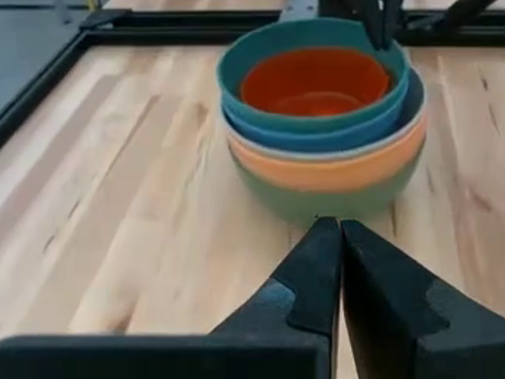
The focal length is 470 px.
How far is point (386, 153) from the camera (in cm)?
33.7
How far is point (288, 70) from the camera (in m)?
0.427
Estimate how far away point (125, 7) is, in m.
0.730
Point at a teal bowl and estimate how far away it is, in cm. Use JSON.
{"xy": [283, 37], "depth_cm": 42.5}
